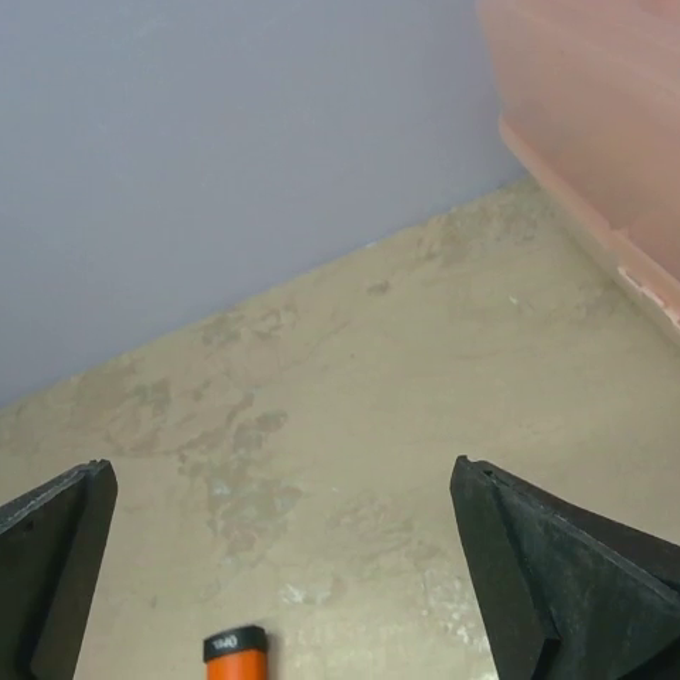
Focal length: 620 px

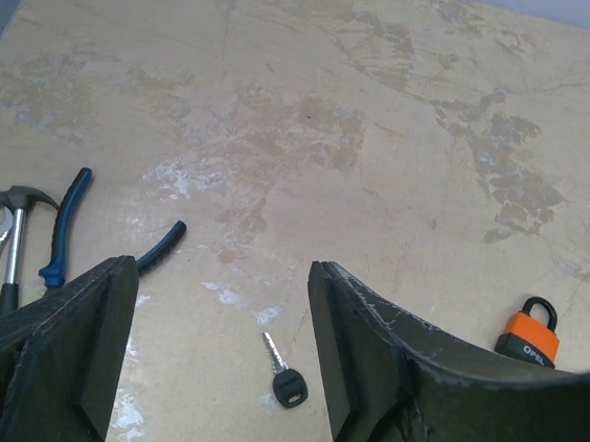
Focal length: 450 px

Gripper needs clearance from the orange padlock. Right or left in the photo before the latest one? right
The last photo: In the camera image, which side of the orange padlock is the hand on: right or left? left
